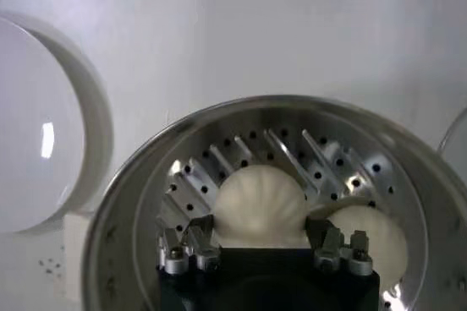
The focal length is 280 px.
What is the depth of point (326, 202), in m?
0.258
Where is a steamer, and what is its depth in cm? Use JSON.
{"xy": [129, 224], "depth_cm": 25.7}
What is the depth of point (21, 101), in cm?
40.5
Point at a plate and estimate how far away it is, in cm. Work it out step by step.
Pixel: (14, 128)
Opposite edges: (28, 33), (28, 227)
Apparent span = 227 - 33 = 194 px
Real span ≈ 28.9 cm
Depth = focal length · real span / apparent span = 280 · 28.9 / 194 = 41.7 cm
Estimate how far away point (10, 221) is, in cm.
43.7
